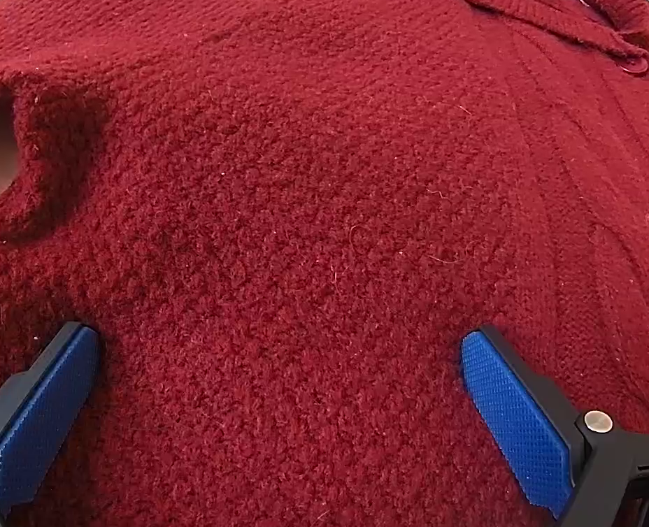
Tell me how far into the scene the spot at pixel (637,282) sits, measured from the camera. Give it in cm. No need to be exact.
11 centimeters
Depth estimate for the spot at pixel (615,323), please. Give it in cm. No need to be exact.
10 centimeters
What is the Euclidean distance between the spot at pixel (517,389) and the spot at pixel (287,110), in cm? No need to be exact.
10 centimeters
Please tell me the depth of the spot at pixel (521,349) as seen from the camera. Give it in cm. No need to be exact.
10 centimeters
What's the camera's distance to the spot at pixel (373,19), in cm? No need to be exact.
17 centimeters
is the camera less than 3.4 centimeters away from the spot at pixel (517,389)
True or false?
False
